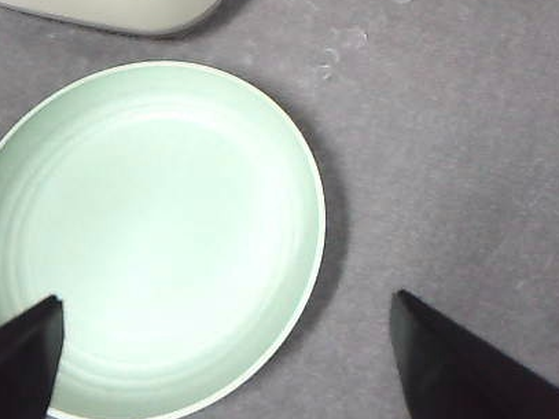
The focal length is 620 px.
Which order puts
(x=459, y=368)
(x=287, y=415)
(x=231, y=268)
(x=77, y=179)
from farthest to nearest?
(x=77, y=179) > (x=231, y=268) > (x=287, y=415) > (x=459, y=368)

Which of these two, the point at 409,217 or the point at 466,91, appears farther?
the point at 466,91

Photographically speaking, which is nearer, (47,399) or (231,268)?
(47,399)

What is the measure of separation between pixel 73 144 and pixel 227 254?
0.388ft

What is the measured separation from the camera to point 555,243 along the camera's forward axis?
324mm

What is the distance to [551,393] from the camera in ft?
0.288

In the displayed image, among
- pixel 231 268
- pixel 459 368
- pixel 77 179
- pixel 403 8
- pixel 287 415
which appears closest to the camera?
pixel 459 368

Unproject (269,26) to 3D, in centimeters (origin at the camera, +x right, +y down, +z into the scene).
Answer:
(-0.6, -11.7, 39.0)

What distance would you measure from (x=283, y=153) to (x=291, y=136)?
0.011 meters

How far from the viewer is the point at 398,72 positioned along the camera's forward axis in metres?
0.369

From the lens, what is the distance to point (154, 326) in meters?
0.324

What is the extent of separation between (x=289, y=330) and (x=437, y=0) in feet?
0.741

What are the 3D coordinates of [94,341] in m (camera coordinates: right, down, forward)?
(-0.097, 0.069, 0.324)

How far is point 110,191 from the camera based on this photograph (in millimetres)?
355

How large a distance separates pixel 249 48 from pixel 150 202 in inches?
4.64

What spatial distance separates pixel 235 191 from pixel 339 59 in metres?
0.106

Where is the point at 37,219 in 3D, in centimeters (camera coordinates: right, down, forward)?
(-13.9, 0.6, 34.9)

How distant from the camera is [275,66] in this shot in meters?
0.380

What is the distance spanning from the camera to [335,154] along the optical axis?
354 millimetres

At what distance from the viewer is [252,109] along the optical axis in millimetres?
348

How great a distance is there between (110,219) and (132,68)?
0.090 meters

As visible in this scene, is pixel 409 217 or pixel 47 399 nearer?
pixel 47 399

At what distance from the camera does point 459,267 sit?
324 mm
